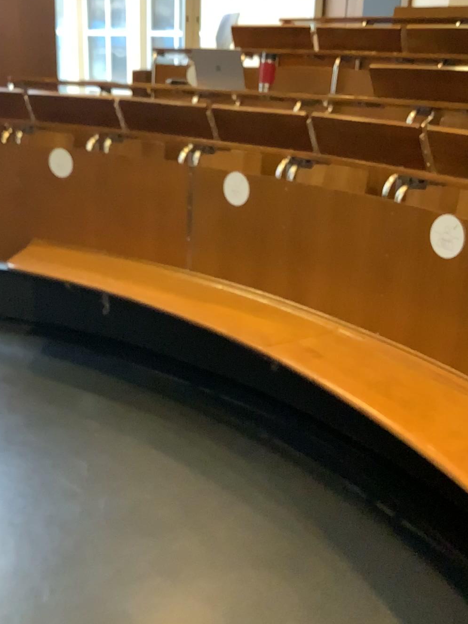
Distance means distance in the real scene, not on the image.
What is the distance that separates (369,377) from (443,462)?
0.55 meters

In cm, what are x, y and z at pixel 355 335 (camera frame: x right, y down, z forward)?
(45, 9, 284)

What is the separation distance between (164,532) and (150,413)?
0.85m

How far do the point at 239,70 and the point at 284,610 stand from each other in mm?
3059

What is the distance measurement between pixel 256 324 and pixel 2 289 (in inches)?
73.3

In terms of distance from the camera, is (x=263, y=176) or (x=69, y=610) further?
(x=263, y=176)

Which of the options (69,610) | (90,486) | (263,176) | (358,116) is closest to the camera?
(69,610)

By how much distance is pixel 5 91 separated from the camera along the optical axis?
4.04 meters

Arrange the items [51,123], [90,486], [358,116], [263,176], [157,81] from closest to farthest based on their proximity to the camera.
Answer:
1. [90,486]
2. [358,116]
3. [263,176]
4. [51,123]
5. [157,81]

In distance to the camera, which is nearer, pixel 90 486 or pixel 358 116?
pixel 90 486

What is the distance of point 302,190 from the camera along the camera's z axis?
300 cm

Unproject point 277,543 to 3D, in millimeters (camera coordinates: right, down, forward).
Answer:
(138, 734, 2412)

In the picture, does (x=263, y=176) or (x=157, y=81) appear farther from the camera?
(x=157, y=81)

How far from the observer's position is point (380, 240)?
2.72 m

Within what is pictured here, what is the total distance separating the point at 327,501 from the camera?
2.65 meters

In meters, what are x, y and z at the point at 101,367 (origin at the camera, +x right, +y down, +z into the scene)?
(-0.64, 0.27, 3.65)

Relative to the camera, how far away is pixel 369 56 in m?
4.44

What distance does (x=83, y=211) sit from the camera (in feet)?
12.5

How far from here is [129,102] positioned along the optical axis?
363 cm

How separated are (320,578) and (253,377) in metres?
1.31

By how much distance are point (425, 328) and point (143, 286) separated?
1317 millimetres

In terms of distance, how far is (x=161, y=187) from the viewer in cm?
351

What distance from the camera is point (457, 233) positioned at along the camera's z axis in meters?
2.40
